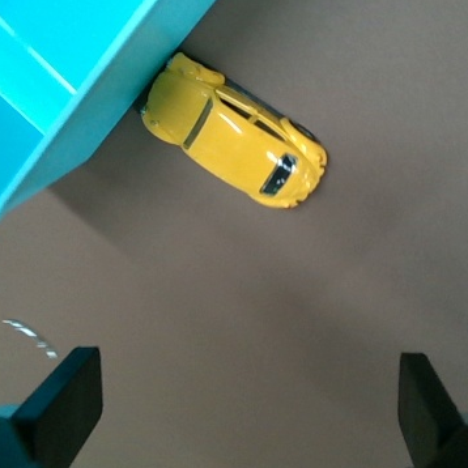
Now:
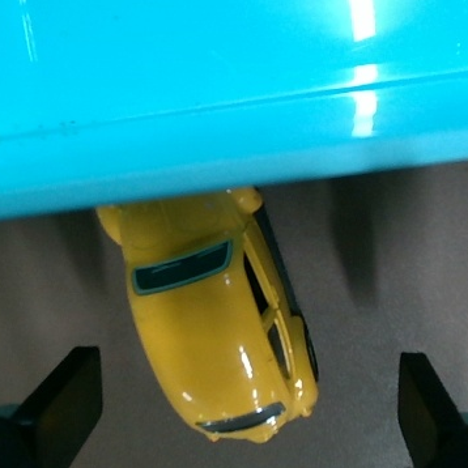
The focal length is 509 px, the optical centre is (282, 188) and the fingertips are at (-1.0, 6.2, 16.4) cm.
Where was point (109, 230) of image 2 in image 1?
[163, 139]
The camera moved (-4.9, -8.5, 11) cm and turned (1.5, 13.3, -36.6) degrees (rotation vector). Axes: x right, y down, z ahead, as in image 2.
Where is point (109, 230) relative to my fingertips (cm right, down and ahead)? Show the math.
In image 1: (163, 139)
Lens distortion: small
Corrected for the turn = (163, 139) rotated by (-1.5, -13.3, 36.6) degrees = (93, 45)
Shift in y = 45 - 230 = -185 px
Pixels from centre = 45 - 188 = -143 px
Depth = (focal length · move down - pixels from centre · move ahead) / shift = (509 · (-8.5) - (-143) · 11) / (-185) = (-4326.5 - (-1573)) / (-185) = -2753.5 / (-185) = 14.9 cm
Right of the camera = (x - centre x) · depth / focal length = (109 - 282) · 14.9 / 509 = -5.1 cm
Down from the camera = (y - centre y) · depth / focal length = (230 - 188) · 14.9 / 509 = 1.2 cm
Offset = (right, down, depth) - fingertips = (-5.1, 1.2, 14.9) - (-1.0, 6.2, 16.4) = (-4.1, -5.0, -1.5) cm
Between the fingers? no
